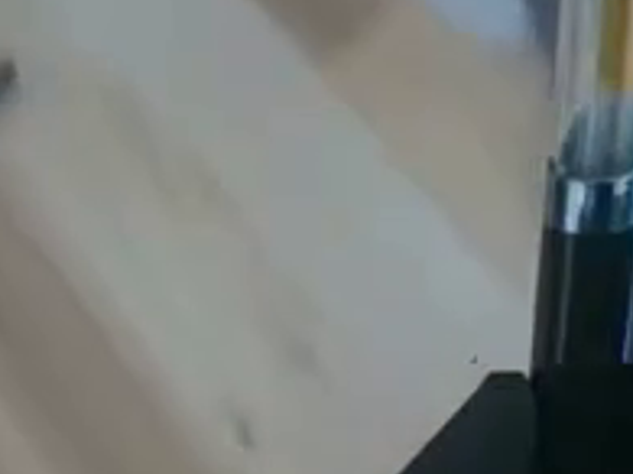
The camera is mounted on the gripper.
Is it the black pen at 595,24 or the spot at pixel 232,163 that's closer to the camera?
black pen at 595,24

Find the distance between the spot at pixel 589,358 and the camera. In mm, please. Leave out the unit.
97

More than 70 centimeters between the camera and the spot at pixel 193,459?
No.

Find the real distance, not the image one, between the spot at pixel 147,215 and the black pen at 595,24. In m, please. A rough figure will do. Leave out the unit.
0.24

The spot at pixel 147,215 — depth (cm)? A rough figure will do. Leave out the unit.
32

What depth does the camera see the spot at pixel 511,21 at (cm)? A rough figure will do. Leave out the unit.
32

